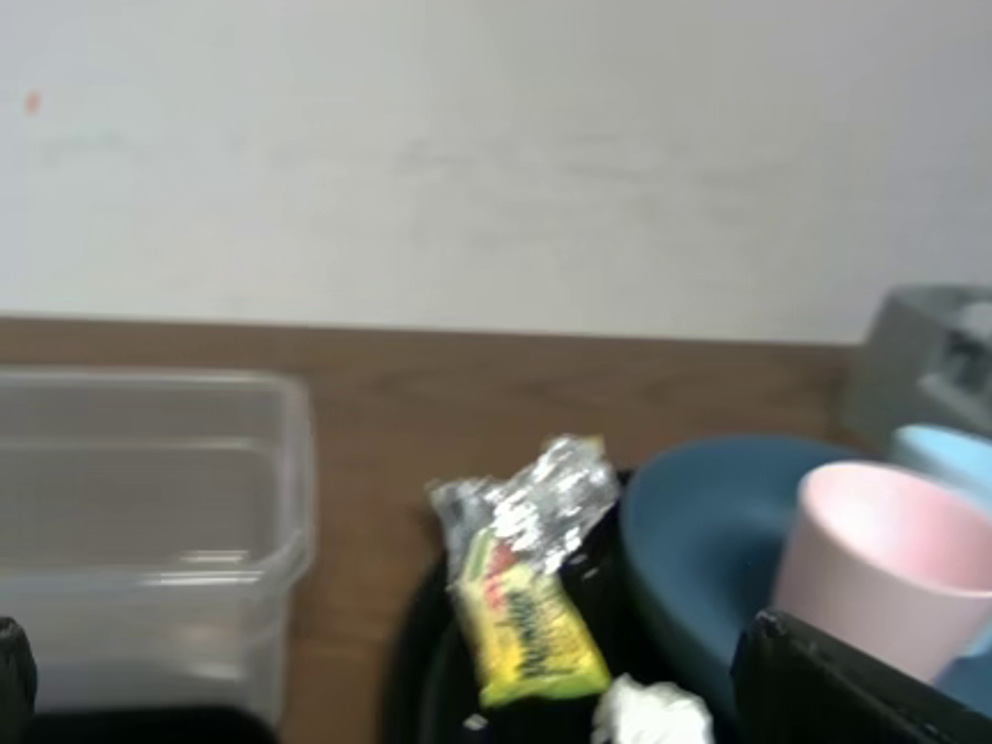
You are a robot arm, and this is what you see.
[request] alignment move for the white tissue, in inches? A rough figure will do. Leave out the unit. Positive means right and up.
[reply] [4, -5]
